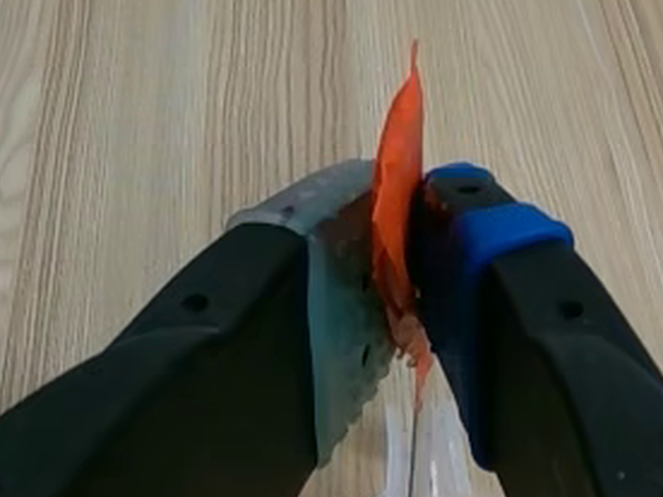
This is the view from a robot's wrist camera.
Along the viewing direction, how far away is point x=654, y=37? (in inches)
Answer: 21.8 in.
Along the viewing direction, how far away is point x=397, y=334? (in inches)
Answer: 5.3 in.
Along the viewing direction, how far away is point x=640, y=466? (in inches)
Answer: 2.6 in.
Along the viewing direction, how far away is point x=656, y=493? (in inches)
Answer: 2.5 in.
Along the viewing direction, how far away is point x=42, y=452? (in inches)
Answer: 2.8 in.
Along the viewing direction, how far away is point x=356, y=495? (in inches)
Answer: 16.5 in.
